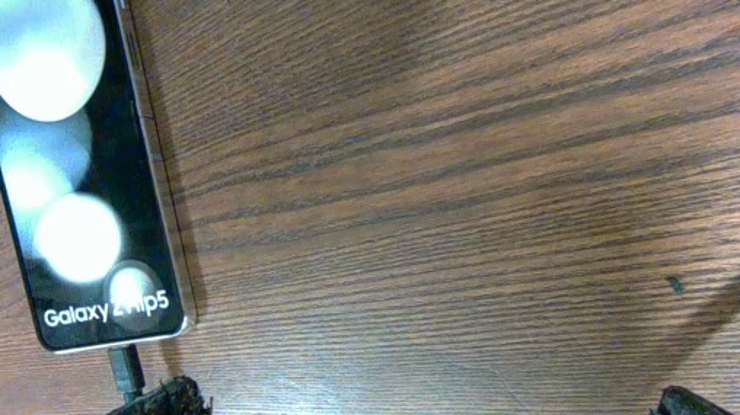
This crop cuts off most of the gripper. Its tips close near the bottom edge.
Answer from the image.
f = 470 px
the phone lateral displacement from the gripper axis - 5.8 in to the left
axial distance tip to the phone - 4.7 in
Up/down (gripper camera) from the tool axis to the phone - Up
